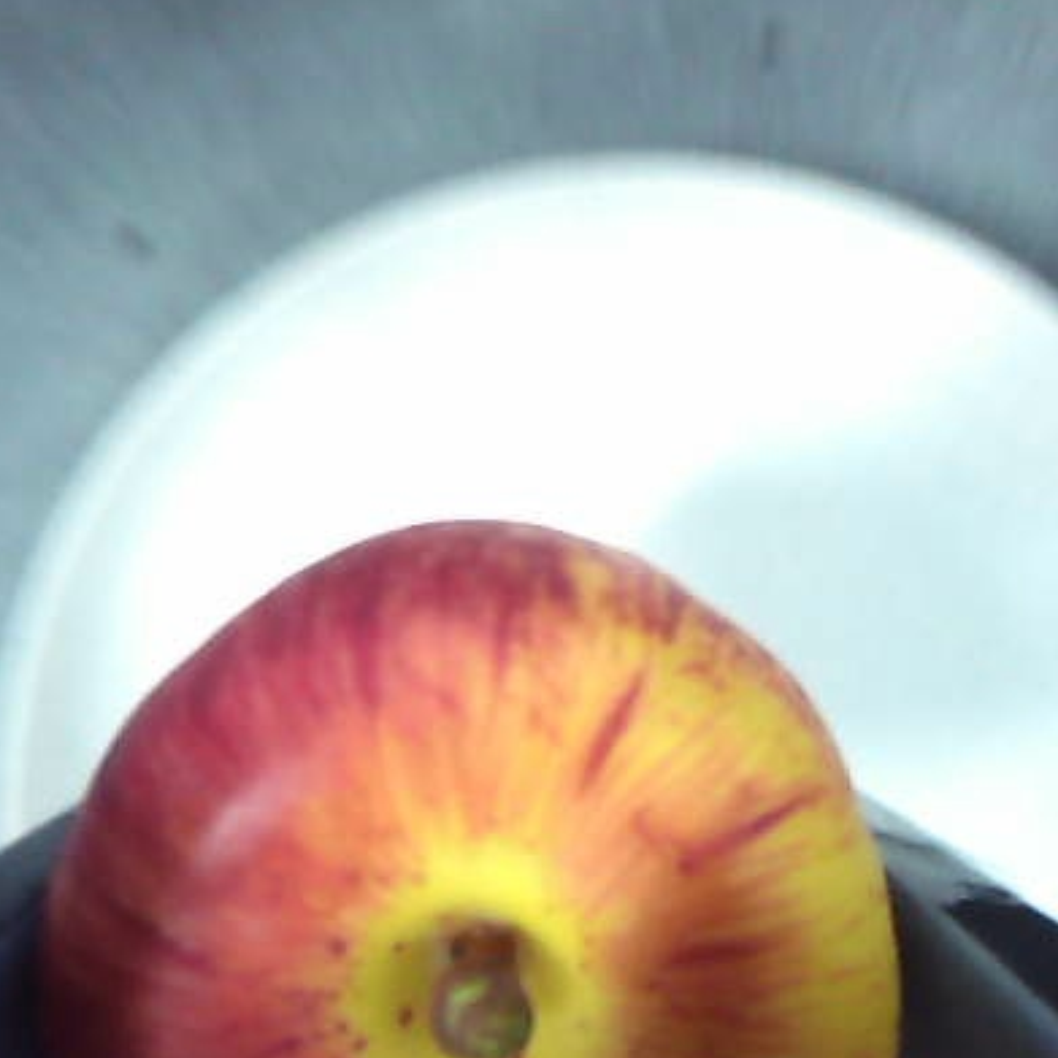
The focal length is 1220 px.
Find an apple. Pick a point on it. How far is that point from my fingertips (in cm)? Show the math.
Where the fingertips would meet: pixel (475, 805), depth ≈ 13.4 cm
Apple: pixel (483, 832), depth ≈ 8.5 cm
Ahead = object depth - fingertip depth = 8.5 - 13.4 = -4.9 cm
Right of the fingertips ≈ 0.1 cm
Down from the fingertips ≈ -0.8 cm
Distance = √(ahead² + right² + down²) = √((-4.9)² + 0.1² + (-0.8)²) = 5.0 cm
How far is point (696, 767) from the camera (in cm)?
8.7
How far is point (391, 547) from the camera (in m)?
0.096
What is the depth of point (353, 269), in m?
0.202
